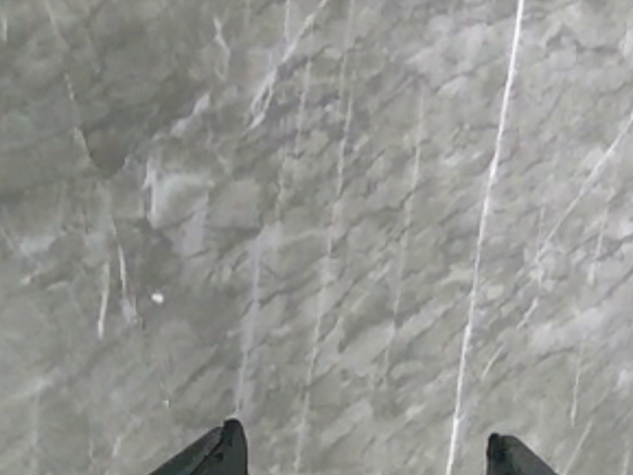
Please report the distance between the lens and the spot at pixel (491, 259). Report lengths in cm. Estimated at 36.8 cm.
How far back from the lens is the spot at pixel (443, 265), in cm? Somewhere near 35.6 cm.
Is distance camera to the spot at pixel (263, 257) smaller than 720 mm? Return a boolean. true
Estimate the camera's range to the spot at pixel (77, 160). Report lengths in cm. The depth is 27.7 cm.
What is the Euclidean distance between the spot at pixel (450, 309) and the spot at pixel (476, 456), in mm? That's roughly 74 mm.
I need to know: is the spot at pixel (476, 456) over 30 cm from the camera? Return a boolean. true
